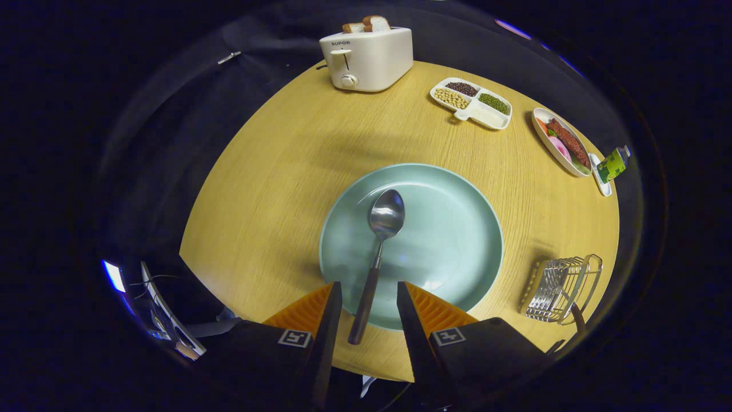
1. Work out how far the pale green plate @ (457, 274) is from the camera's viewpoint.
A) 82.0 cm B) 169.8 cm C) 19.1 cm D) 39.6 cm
C
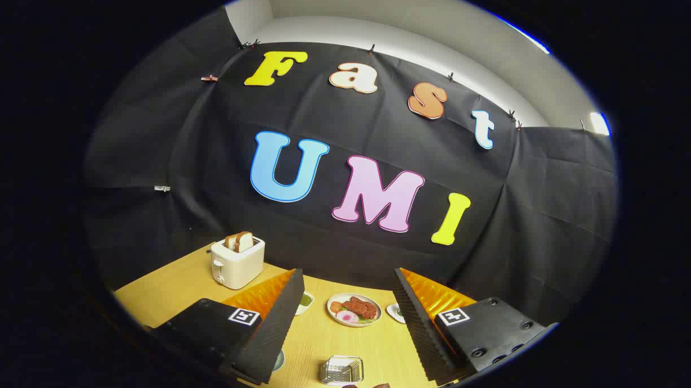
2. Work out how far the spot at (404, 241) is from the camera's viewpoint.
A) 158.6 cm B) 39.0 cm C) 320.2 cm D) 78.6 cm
D
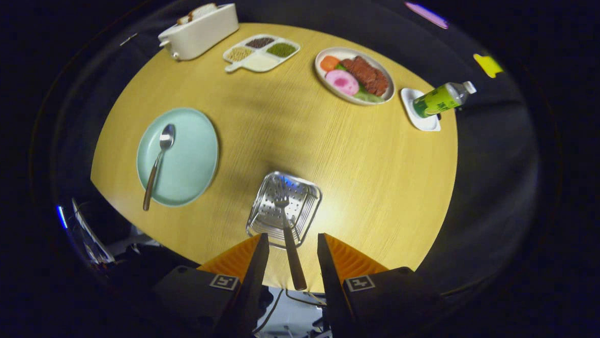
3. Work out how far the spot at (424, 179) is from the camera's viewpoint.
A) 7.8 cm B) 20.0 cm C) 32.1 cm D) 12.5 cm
C
